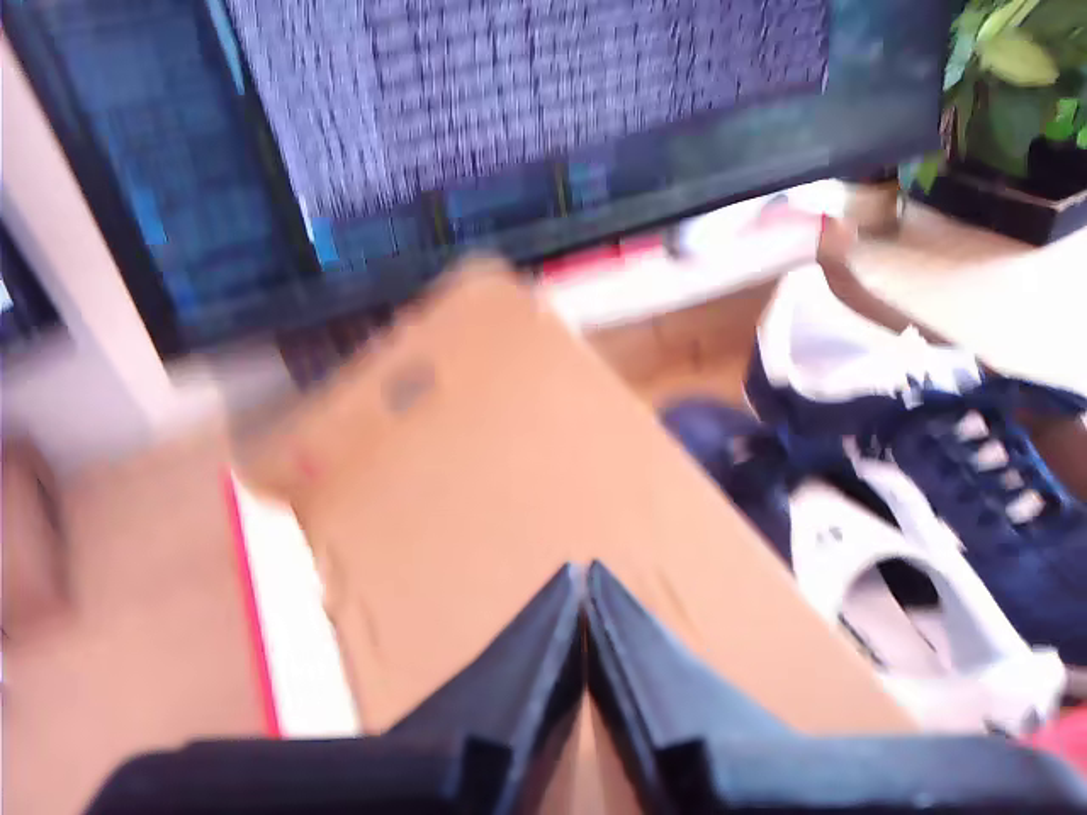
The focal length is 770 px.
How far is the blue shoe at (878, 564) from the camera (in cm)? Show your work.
Real size ~ 20.5 cm
Edge pixels: (756, 420), (1021, 732)
Apparent size = sqrt((1021 - 756)**2 + (732 - 420)**2) = 409 px
Depth = focal length * real size / apparent size = 770 * 20.5 / 409 = 38.6 cm
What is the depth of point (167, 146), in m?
0.39
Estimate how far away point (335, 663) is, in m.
0.39
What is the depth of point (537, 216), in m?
0.48
